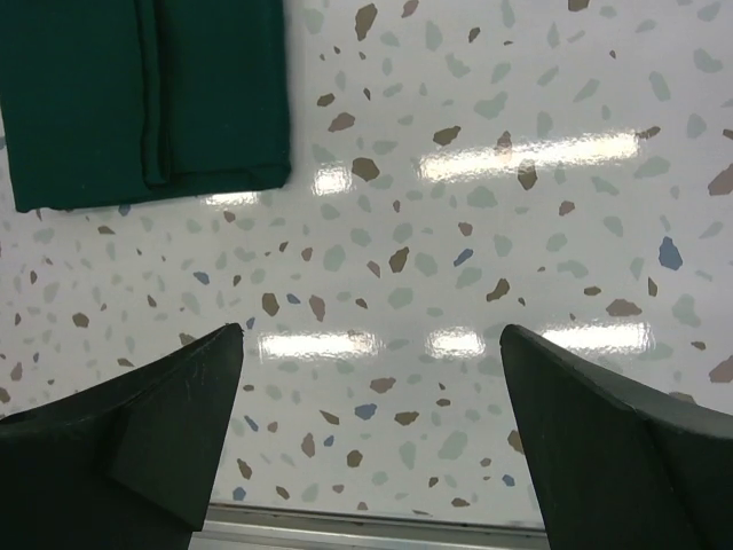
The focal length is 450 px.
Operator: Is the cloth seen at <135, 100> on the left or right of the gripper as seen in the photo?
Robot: Confirmed: left.
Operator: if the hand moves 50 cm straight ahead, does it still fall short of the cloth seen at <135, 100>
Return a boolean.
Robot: False
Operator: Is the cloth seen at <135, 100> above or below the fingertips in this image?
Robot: The cloth seen at <135, 100> appears above the fingertips in the image.
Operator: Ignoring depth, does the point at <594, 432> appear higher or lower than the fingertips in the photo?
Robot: The point at <594, 432> is lower in the photo.
